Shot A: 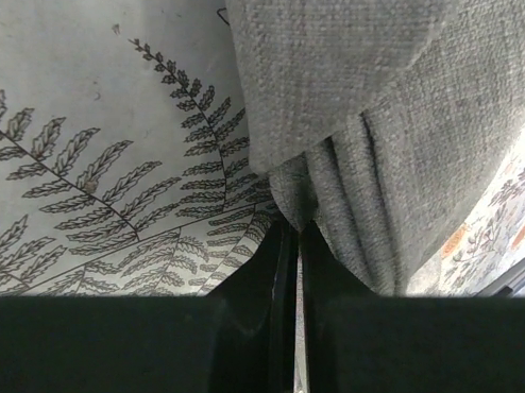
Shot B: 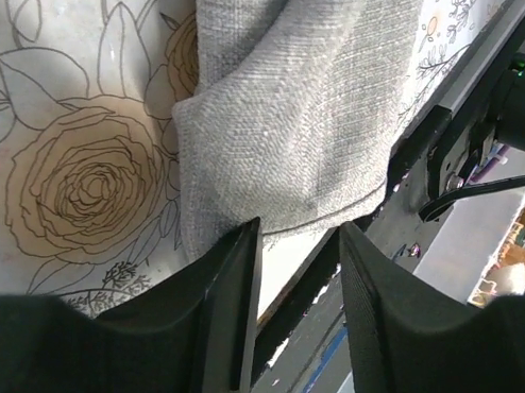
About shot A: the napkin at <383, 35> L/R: Right
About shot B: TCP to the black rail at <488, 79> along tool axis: 0.163 metres
